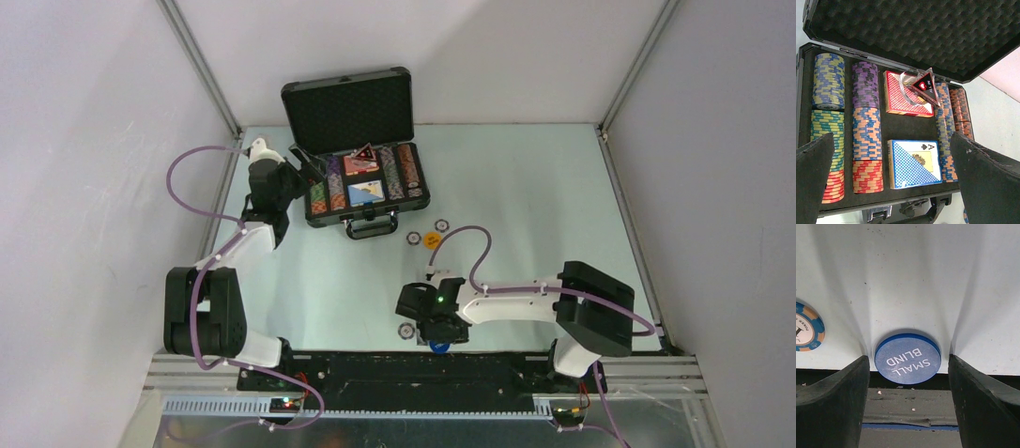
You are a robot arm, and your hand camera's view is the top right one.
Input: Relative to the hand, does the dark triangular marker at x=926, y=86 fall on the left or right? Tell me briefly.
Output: For the dark triangular marker at x=926, y=86, it's right.
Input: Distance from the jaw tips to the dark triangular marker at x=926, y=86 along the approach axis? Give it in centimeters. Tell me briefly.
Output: That'd be 16.0cm.
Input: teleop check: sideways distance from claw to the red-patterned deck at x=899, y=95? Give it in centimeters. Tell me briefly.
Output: About 1.1cm right.
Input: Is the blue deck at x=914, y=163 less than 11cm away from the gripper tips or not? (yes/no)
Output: no
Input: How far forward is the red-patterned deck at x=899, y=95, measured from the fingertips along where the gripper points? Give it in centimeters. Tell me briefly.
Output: Roughly 13.7cm.
